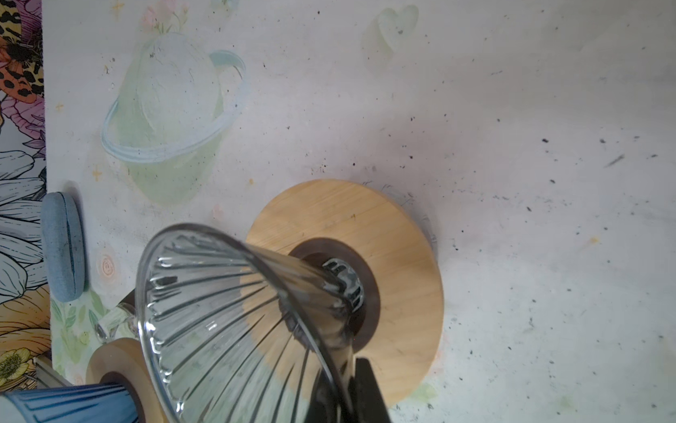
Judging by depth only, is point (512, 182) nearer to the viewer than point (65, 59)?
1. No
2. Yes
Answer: 2
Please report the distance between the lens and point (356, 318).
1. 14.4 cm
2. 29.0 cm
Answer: 1
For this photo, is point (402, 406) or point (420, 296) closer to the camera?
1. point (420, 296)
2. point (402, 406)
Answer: 1
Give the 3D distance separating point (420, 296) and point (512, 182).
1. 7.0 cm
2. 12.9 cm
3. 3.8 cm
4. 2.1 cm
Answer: 2
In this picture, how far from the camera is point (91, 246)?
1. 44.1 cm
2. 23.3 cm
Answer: 1
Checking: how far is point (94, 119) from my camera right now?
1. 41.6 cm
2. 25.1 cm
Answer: 1
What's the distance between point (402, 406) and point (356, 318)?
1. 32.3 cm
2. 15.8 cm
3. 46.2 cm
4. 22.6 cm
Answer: 2
